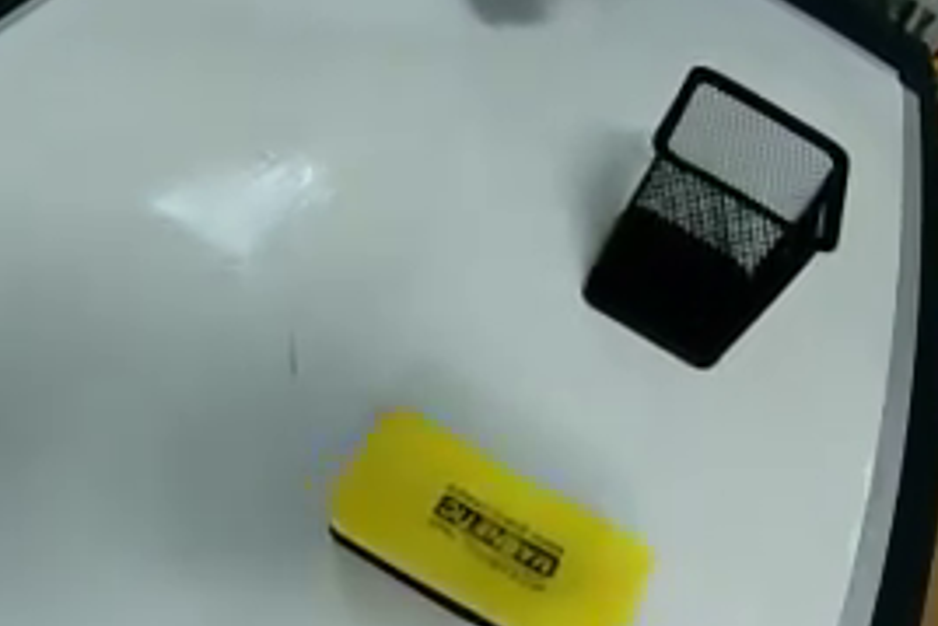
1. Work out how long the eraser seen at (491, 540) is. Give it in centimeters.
roughly 11.1 centimeters
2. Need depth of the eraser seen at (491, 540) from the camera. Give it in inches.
roughly 9.6 inches
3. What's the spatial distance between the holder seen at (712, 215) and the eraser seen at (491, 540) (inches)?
roughly 5.7 inches
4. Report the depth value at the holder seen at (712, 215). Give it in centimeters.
roughly 25.8 centimeters
